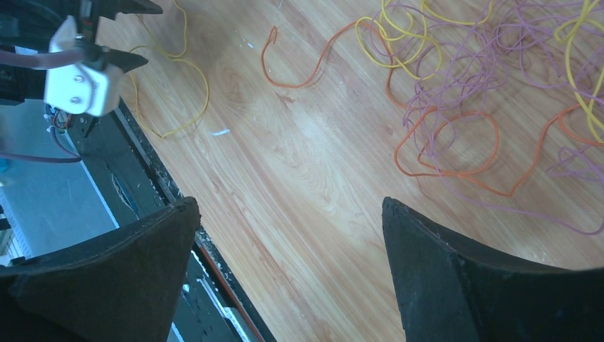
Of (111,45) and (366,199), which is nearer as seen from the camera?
(366,199)

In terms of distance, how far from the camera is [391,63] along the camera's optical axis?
25.9cm

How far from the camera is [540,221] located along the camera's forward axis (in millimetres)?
222

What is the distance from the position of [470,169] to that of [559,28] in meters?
0.109

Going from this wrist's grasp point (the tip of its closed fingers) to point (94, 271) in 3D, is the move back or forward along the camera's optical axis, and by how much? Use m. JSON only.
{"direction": "back", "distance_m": 0.074}

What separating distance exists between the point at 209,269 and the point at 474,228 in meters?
0.321

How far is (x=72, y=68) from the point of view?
23.1cm

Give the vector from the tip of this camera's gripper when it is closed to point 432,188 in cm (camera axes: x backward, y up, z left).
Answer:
(-10.7, 0.2, -11.8)

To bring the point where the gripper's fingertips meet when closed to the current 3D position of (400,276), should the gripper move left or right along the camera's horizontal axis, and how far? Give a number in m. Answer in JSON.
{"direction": "right", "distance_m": 0.045}

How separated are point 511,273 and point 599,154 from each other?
0.716ft

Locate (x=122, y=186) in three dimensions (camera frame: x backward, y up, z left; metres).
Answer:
(-0.476, -0.027, 0.276)

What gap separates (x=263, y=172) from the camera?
34.3 centimetres

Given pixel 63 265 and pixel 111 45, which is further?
pixel 111 45

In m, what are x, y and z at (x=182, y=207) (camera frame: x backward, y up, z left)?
(-0.130, -0.016, 0.049)

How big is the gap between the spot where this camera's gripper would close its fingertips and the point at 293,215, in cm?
18.4

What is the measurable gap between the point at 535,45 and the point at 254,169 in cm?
27.0

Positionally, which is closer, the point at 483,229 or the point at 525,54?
the point at 525,54

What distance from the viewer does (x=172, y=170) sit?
16.55 inches

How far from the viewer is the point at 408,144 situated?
26.2cm

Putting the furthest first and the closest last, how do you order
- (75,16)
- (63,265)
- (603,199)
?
1. (75,16)
2. (603,199)
3. (63,265)

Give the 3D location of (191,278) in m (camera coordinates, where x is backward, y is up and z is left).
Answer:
(-0.424, -0.152, 0.150)

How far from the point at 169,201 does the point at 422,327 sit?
0.407 meters

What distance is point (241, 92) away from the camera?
34.4cm

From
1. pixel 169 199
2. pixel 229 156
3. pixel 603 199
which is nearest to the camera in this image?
pixel 603 199

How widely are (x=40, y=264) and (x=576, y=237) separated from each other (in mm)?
294

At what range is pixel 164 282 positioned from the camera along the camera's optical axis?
0.113 meters

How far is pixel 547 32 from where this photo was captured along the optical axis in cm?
20.7
